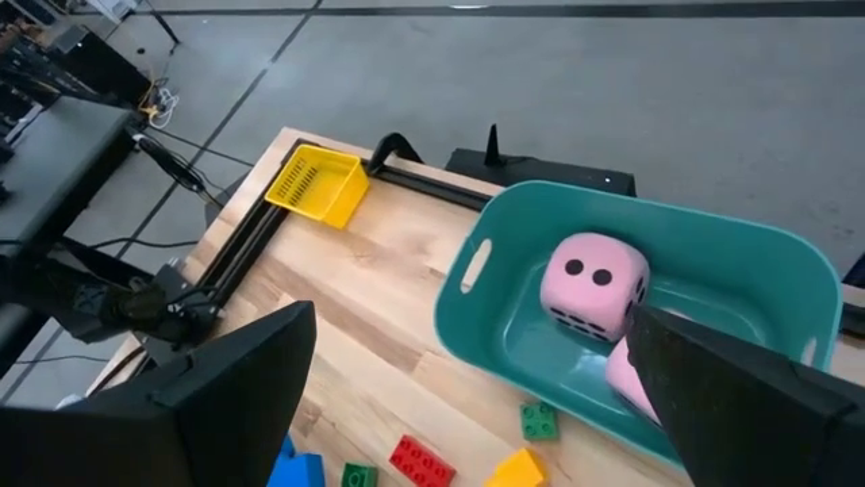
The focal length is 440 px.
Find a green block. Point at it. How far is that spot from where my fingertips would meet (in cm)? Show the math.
Where the fingertips would meet: pixel (475, 320), depth ≈ 10.9 cm
Green block: pixel (535, 413), depth ≈ 43.3 cm
Forward = object depth - fingertip depth = 43.3 - 10.9 = 32.4 cm
Right of the fingertips ≈ 9.2 cm
Down from the fingertips ≈ 14.8 cm
Distance = √(forward² + right² + down²) = √(32.4² + 9.2² + 14.8²) = 36.8 cm
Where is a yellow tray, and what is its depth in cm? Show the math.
Location: (319, 187)
Edges: (306, 216), (332, 151)
Size in pixels = √((332 - 306)² + (216 - 151)²) = 70 px
Real size ≈ 11.8 cm
Depth = focal length × real size / size in pixels = 440 × 11.8 / 70 = 74.2 cm
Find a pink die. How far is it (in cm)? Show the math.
Location: (596, 275)
Edges: (547, 265), (640, 302)
Size in pixels = √((640 - 547)² + (302 - 265)²) = 100 px
Real size ≈ 9.0 cm
Depth = focal length × real size / size in pixels = 440 × 9.0 / 100 = 39.6 cm
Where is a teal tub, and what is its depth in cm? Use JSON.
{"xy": [744, 276], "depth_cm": 37.6}
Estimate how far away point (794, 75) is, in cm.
142.3
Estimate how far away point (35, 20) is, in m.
3.75
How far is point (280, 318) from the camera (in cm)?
9.4
